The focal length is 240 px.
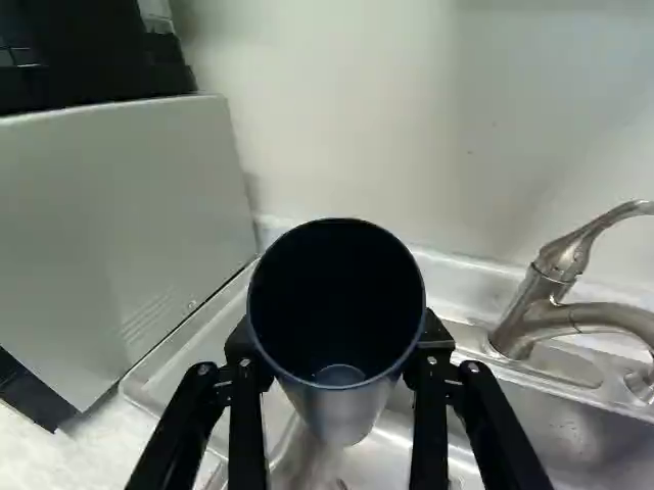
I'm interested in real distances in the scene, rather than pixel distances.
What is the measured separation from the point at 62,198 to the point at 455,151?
45.8 centimetres

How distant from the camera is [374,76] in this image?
0.34m

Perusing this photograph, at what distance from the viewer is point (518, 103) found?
0.30 m

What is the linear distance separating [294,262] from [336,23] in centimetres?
36.6

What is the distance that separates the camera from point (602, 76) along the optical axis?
26.2cm

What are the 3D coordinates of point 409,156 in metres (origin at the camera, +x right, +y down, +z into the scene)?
(0.115, -0.154, 0.384)

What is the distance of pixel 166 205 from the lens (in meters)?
0.31

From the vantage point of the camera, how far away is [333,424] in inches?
5.07

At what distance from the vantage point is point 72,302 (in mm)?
240

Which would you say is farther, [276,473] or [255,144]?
[255,144]

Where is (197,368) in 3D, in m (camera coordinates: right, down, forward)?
(-0.067, 0.055, 0.119)

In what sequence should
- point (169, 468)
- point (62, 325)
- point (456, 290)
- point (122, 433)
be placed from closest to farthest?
point (169, 468) → point (62, 325) → point (122, 433) → point (456, 290)

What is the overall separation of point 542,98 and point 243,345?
1.374 ft

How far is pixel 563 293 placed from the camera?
0.940 feet

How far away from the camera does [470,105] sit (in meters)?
0.32

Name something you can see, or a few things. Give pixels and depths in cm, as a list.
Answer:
- cup (342, 409): 11.3 cm
- sink (572, 430): 34.6 cm
- shiny metal tray (154, 379): 33.2 cm

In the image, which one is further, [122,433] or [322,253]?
[122,433]

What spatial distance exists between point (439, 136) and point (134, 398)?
0.53 m
